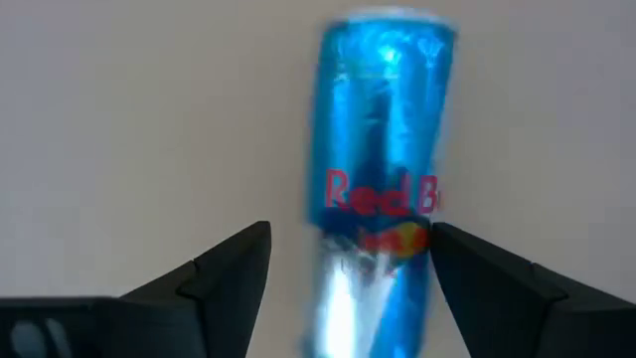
### Estimate the real-world distance between the spot at (504, 20) and the spot at (268, 73). Tell me briefly.
About 0.10 m apart.

### How much larger is the depth of the spot at (268, 73) than that of the spot at (334, 167)? Tell me briefly.
Roughly 0.05 m.

### Okay, the spot at (56, 82) versus the spot at (504, 20): which one's closer to the camera? Tell me briefly.
The spot at (504, 20) is closer.

### How far back from the lens is the spot at (277, 177)? Tell me briefly.
Roughly 0.15 m from the viewpoint.

### What depth does the camera see the spot at (166, 128) at? Tell me briefly.
About 0.15 m.

### What is the distance between the spot at (583, 132) and the spot at (334, 167), measured point to point? Tell me briefly.
Close to 0.12 m.

